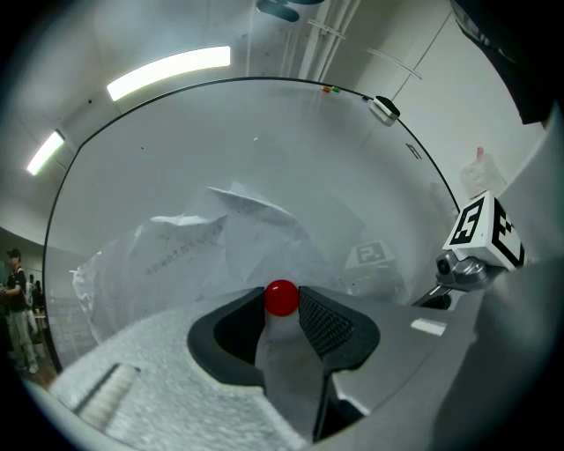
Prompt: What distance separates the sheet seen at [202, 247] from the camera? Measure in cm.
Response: 10.5 cm.

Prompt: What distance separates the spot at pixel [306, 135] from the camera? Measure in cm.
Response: 18.8 cm.

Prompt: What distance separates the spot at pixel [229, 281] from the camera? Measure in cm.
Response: 10.2 cm.

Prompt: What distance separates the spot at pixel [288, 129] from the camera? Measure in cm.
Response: 18.6 cm.

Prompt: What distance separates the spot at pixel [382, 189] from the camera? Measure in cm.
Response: 17.4 cm.

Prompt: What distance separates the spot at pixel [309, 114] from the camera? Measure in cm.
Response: 21.8 cm.

